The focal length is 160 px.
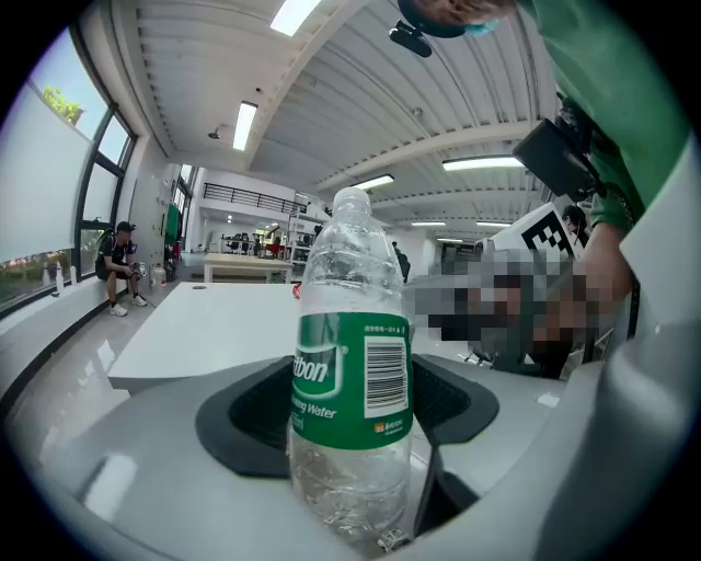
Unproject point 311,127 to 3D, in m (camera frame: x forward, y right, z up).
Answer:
(1.952, -0.556, 2.295)

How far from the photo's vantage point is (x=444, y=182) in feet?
9.61

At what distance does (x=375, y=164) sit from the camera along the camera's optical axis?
8.566 feet

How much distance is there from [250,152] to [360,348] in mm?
3751

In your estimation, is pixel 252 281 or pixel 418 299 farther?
pixel 252 281

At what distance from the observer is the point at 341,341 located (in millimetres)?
82

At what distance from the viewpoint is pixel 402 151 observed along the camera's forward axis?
2.15 meters

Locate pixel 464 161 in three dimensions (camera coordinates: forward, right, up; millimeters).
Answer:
(1626, 1533, 1541)

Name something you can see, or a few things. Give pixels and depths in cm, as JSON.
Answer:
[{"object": "bottle", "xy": [351, 371], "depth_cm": 7.6}]

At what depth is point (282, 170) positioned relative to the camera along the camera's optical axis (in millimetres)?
3422

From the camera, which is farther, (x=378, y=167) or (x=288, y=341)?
(x=378, y=167)

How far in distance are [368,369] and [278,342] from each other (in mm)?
272

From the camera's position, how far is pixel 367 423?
0.225ft

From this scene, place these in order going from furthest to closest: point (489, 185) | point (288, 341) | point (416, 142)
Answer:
point (489, 185) → point (416, 142) → point (288, 341)

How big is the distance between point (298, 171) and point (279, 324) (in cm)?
424.6

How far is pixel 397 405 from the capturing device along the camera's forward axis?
0.246ft

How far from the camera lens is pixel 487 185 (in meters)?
2.48

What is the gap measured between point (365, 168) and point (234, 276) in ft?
11.65
